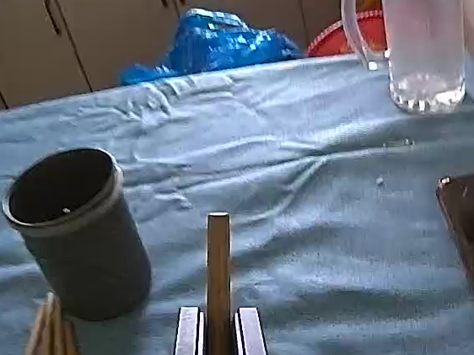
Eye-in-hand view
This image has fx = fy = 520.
Input: In an unaltered print of this photo, which half, right or left, should you tell a friend to check for the dark cylindrical utensil holder at (89, 269)?
Output: left
Input: Where, left or right, would the dark cylindrical utensil holder at (89, 269) be in a top-bottom flipped copy of the picture?
Output: left
